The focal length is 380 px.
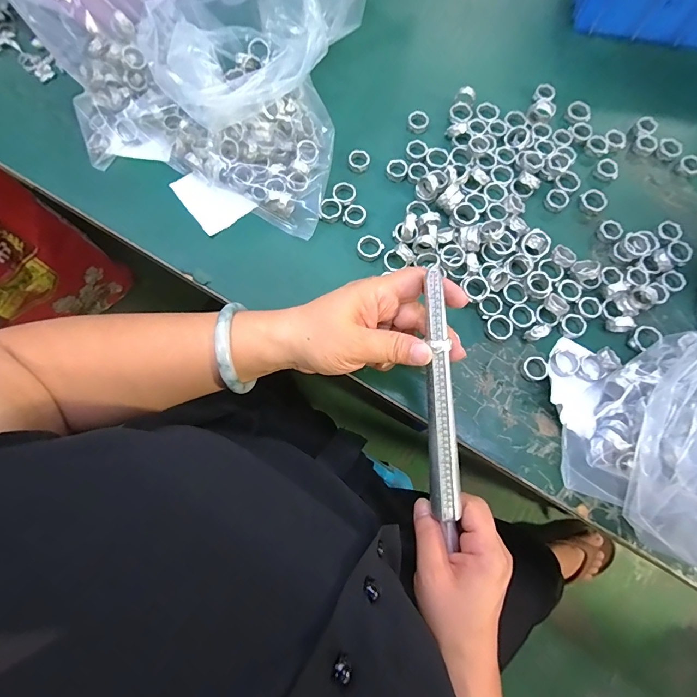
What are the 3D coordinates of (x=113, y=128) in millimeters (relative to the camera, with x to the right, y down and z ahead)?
(-227, -212, 368)

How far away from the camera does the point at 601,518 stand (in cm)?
29.5

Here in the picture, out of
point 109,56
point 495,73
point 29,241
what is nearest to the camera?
point 109,56

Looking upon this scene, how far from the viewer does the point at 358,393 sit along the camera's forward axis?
1.048 metres

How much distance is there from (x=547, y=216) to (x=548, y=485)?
247 millimetres

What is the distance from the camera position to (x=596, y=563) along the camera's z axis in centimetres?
86.3

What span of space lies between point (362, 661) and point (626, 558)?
3.536 feet

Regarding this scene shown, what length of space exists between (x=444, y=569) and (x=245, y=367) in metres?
0.199

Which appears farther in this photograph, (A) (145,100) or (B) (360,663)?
(A) (145,100)

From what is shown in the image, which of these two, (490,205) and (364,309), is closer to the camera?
(364,309)

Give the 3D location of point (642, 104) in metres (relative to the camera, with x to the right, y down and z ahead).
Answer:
(0.308, -0.255, 0.399)

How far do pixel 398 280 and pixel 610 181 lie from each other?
10.95 inches

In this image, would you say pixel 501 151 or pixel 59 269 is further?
pixel 59 269

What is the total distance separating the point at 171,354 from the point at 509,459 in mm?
268

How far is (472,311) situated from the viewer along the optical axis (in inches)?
13.24

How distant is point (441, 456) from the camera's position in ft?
0.894

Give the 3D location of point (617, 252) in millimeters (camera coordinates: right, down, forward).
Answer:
(245, -87, 346)

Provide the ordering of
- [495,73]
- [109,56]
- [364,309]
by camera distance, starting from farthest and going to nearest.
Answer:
[495,73] > [109,56] > [364,309]

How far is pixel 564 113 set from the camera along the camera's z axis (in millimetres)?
395

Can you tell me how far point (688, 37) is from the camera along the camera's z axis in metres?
0.416

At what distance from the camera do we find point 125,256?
1015mm

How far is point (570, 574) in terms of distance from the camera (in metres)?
0.844

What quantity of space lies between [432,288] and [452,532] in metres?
0.185
